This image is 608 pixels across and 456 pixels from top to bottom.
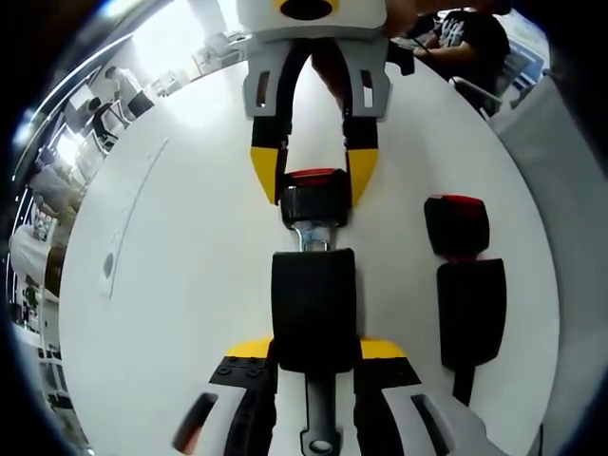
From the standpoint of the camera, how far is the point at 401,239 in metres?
0.146

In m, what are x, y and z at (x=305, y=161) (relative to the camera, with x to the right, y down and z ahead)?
(-0.007, -0.079, 0.187)

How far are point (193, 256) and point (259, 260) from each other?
71mm

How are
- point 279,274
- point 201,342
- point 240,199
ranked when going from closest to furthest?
point 279,274 → point 201,342 → point 240,199

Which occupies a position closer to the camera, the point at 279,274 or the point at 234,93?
the point at 279,274

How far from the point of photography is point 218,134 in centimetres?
23.3

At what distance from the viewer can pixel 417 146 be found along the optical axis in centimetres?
18.0

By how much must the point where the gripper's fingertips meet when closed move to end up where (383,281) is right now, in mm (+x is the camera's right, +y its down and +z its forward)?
(48, -29, 21)

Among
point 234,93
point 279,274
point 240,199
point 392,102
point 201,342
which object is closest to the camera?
point 279,274

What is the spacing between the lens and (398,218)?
0.153 meters

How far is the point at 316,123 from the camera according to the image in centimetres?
21.0

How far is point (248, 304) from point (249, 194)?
101 millimetres

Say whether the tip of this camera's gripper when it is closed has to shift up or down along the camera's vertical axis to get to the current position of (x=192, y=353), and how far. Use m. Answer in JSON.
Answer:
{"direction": "down", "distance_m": 0.039}

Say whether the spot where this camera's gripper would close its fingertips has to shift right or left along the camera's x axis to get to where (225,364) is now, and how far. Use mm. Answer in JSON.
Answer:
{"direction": "left", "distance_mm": 42}

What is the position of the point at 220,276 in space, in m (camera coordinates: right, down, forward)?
(-0.076, 0.030, 0.154)

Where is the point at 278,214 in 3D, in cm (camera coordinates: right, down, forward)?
(-2.8, -2.3, 16.8)

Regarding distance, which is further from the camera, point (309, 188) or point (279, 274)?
point (309, 188)

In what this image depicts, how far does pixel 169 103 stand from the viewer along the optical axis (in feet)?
1.263

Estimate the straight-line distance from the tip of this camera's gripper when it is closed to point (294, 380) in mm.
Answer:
44

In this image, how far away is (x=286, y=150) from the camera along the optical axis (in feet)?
0.468

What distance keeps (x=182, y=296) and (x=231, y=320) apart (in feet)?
0.189

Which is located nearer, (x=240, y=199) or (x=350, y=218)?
(x=350, y=218)

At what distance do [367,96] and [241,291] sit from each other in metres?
0.171

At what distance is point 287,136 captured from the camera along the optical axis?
13.4 cm

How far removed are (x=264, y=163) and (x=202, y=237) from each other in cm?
9.4

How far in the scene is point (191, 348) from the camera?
13.3 cm

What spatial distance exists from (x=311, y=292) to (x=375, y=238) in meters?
0.073
